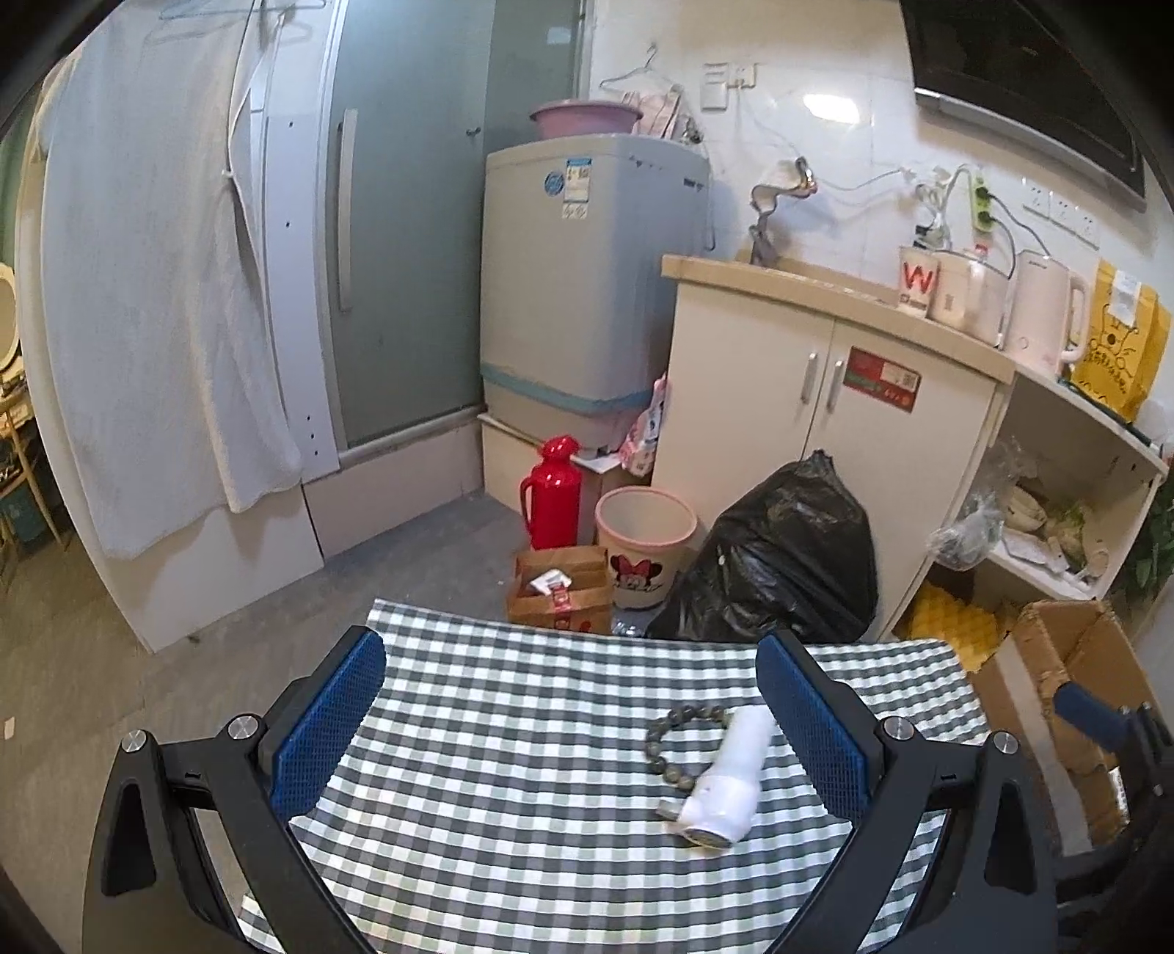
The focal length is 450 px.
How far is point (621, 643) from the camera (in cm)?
36.0
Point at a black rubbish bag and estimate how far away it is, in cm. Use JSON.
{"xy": [789, 558], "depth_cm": 77.5}
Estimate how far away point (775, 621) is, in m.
0.765
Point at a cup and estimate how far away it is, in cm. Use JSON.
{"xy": [919, 266], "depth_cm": 54.2}
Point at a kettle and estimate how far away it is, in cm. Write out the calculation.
Location: (556, 481)
Edges: (519, 492), (580, 492)
Apparent size = 580 - 519 = 61 px
Physical size ≈ 14.4 cm
Distance = focal length · physical size / apparent size = 450 · 14.4 / 61 = 106.2 cm
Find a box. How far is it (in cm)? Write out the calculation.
Location: (580, 607)
Edges: (509, 590), (611, 590)
Apparent size = 611 - 509 = 102 px
Physical size ≈ 18.2 cm
Distance = focal length · physical size / apparent size = 450 · 18.2 / 102 = 80.3 cm
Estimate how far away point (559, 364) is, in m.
1.049
